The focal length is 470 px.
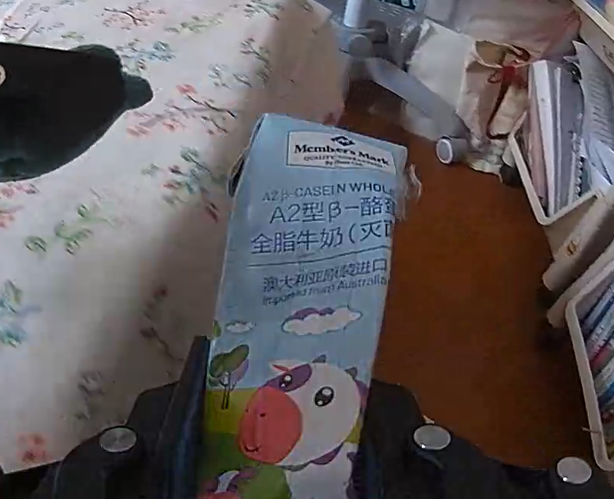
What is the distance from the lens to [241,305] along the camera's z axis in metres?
0.101

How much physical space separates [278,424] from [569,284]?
2.380 ft

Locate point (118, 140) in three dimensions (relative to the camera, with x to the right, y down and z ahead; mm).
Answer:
(-90, -52, 211)

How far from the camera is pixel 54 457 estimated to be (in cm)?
11.3

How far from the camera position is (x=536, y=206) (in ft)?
2.315

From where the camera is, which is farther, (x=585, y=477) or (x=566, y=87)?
(x=566, y=87)

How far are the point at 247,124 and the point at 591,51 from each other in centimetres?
70.1

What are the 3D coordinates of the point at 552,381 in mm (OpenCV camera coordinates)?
(383, 204, 643)

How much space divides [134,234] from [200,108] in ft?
0.294

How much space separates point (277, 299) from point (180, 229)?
91mm

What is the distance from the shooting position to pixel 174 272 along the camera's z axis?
169mm

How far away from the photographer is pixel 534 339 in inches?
27.17

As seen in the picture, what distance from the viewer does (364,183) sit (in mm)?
114

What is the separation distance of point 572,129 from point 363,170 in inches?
27.93

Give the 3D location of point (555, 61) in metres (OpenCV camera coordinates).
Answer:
(0.430, -0.315, 0.685)

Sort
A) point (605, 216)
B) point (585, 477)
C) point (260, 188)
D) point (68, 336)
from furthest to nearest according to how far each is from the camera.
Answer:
point (605, 216), point (68, 336), point (260, 188), point (585, 477)

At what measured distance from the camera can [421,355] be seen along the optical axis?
0.656 metres

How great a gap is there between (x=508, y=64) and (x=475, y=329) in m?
0.466

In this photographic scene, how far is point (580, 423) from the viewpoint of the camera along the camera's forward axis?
0.593 metres

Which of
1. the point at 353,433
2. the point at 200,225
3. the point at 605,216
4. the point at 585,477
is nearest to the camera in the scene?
the point at 585,477

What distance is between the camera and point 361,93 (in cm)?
99.4

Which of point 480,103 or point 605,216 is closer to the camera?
point 605,216

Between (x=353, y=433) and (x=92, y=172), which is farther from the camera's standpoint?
(x=92, y=172)
